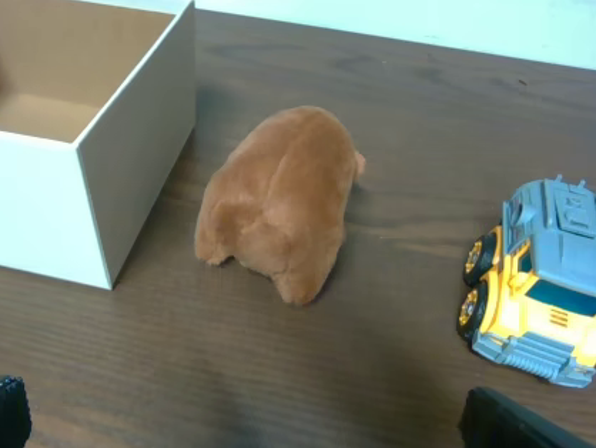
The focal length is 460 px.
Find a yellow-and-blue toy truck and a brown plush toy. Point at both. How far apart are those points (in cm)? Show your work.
Yellow-and-blue toy truck: pixel (541, 266), depth ≈ 22.0 cm
Brown plush toy: pixel (278, 187), depth ≈ 23.3 cm
Difference in the image plane ≈ 13.1 cm
Depth difference = 23.3 - 22.0 = 1.3 cm
Straight-line distance = sqrt(difference in the image plane^2 + depth difference^2) = sqrt(13.1^2 + 1.3^2) = 13.2 cm
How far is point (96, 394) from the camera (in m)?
0.230
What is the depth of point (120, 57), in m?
0.360
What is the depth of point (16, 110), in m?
0.390
